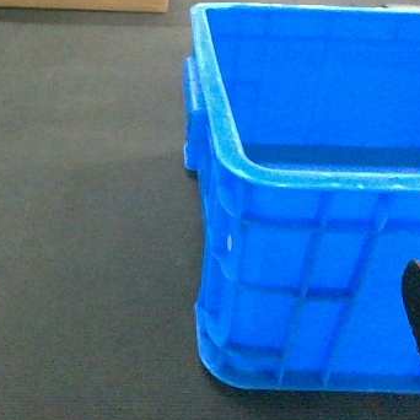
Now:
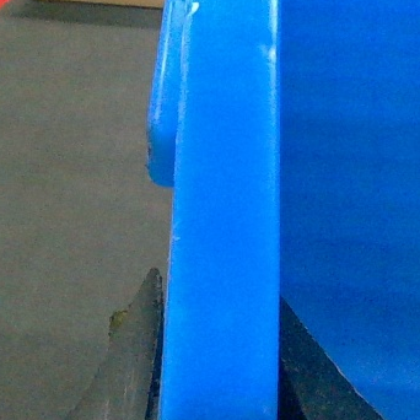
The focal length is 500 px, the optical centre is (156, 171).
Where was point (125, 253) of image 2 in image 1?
[109, 176]
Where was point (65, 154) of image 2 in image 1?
[35, 113]
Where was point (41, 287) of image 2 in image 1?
[33, 204]
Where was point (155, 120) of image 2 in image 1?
moved
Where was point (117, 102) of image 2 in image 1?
[77, 76]
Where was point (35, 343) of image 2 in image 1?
[36, 242]
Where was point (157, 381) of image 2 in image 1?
on the gripper
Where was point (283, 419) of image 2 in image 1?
on the gripper
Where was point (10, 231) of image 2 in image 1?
out of view
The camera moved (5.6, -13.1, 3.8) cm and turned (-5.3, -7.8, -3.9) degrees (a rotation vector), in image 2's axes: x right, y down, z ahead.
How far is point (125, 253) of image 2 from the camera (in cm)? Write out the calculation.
Match in image 1: (109, 176)
Lens distortion: small
With the camera's turn undone = (109, 176) rotated by (5.3, 7.8, 3.9) degrees = (179, 129)
Disparity in y = 129 - 253 = -124 px
Pixels from centre = 129 - 171 = -42 px
Depth = (focal length * move down - pixels from centre * move ahead) / disparity = (500 * (-13.1) - (-42) * 3.8) / (-124) = (-6550 - (-159.6)) / (-124) = -6390.4 / (-124) = 51.5 cm
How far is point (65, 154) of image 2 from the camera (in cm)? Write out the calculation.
Match in image 1: (35, 113)
Lens distortion: small
With the camera's turn undone = (35, 113) rotated by (5.3, 7.8, 3.9) degrees = (110, 62)
Disparity in y = 62 - 154 = -92 px
Pixels from centre = 62 - 171 = -109 px
Depth = (focal length * move down - pixels from centre * move ahead) / disparity = (500 * (-13.1) - (-109) * 3.8) / (-92) = (-6550 - (-414.2)) / (-92) = -6135.8 / (-92) = 66.7 cm
